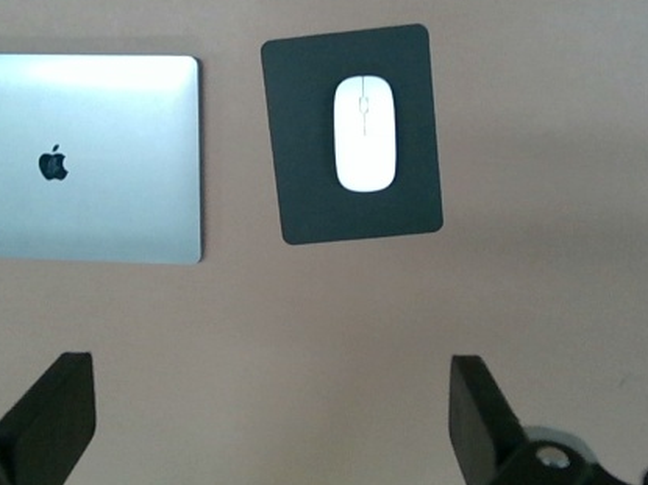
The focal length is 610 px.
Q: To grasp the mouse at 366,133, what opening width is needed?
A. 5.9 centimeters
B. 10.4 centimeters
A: A. 5.9 centimeters
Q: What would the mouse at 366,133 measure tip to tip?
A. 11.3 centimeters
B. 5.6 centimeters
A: A. 11.3 centimeters
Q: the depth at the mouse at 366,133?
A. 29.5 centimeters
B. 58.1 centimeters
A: B. 58.1 centimeters
